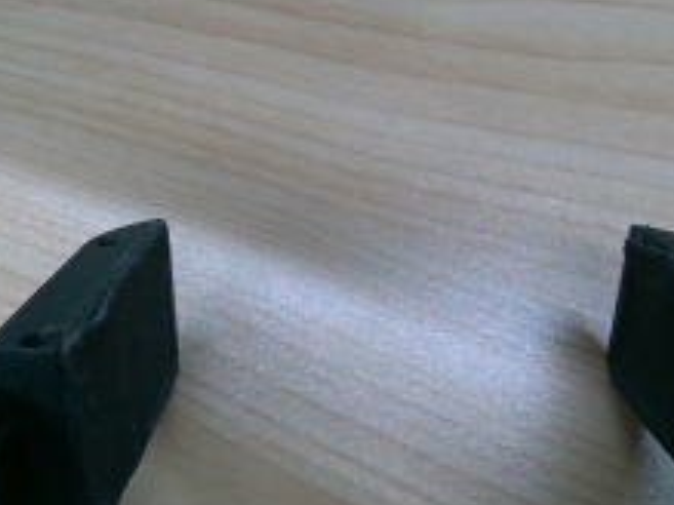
In the depth comparison of the surface at (613, 488) and the surface at (478, 87), the closer one is the surface at (613, 488).
The camera's distance to the surface at (398, 44) is greater than its distance to the surface at (589, 463) by 3.8 cm.
Of the surface at (303, 47) and the surface at (223, 404), nearest the camera position is the surface at (223, 404).
Straight-line distance, the surface at (303, 47) to the surface at (589, 463): 9.3 cm.
The surface at (567, 10) lies at roughly 14.1 cm from the camera.
